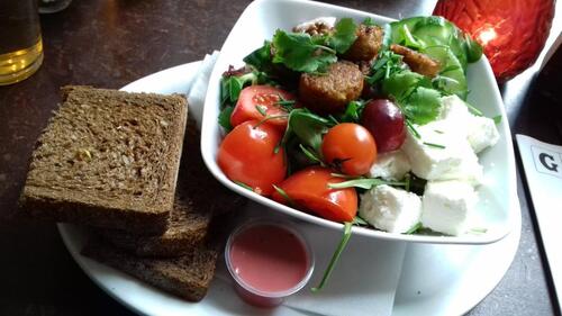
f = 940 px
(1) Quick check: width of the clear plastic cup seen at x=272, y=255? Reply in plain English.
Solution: To fit around the clear plastic cup seen at x=272, y=255, the fingers should spread 5.1 cm.
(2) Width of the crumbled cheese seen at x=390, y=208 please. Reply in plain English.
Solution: Side to side, the width of the crumbled cheese seen at x=390, y=208 is about 3.6 cm.
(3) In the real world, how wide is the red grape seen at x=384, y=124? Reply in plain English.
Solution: In reality, the red grape seen at x=384, y=124 is 2.2 cm wide.
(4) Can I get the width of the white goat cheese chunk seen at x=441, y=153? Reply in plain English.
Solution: A gripper closing on the white goat cheese chunk seen at x=441, y=153 needs an opening of about 3.4 cm.
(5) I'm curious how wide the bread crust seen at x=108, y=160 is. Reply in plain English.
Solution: Width-wise, the bread crust seen at x=108, y=160 comes in at 10.1 cm.
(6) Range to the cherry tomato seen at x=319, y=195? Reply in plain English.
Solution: By my estimate, the cherry tomato seen at x=319, y=195 is 55.4 cm from the camera.
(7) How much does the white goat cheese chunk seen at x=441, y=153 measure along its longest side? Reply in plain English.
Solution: A ruler laid along the white goat cheese chunk seen at x=441, y=153 would read about 5.2 cm.
